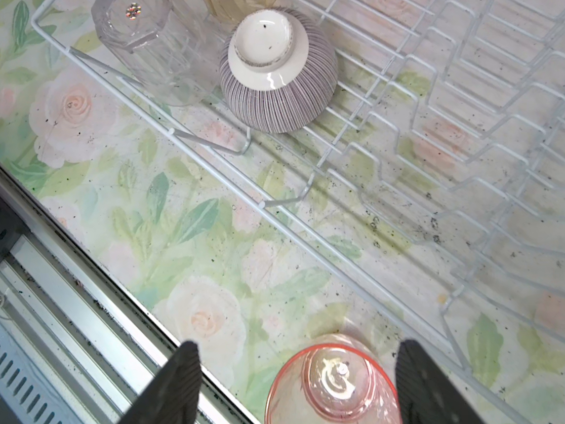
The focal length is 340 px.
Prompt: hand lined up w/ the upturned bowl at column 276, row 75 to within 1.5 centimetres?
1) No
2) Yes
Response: 1

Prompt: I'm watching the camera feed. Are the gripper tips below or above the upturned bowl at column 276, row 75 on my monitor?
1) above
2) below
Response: 2

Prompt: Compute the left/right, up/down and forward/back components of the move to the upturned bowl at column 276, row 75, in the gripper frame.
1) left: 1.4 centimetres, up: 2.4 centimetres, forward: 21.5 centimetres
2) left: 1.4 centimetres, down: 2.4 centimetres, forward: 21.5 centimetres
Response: 1

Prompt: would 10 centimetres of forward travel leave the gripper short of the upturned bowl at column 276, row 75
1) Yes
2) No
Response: 1

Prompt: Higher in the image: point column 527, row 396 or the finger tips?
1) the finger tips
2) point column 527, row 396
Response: 1

